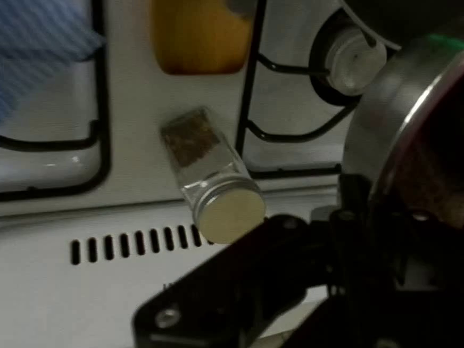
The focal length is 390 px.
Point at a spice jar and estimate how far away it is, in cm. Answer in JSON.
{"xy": [220, 191], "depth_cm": 22.4}
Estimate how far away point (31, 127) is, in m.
0.26
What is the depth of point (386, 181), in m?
0.14
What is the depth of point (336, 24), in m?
0.34
